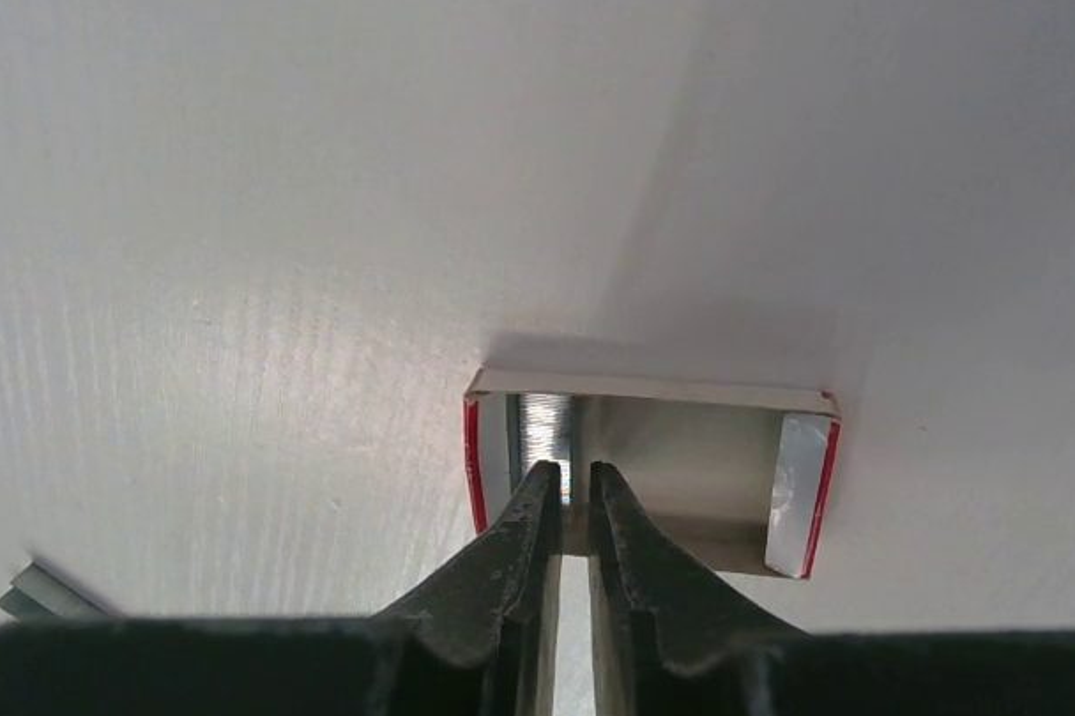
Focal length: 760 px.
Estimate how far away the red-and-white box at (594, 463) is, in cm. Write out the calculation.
Physical span ≈ 7.0 cm
Edge pixels: (465, 450), (827, 487)
Span in the image = sqrt((827 - 465)^2 + (487 - 450)^2) = 364 px
Depth = focal length * physical span / span in the image = 760 * 7.0 / 364 = 14.6 cm
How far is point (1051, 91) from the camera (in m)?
0.111
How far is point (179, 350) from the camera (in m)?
0.159
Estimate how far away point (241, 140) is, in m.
0.135
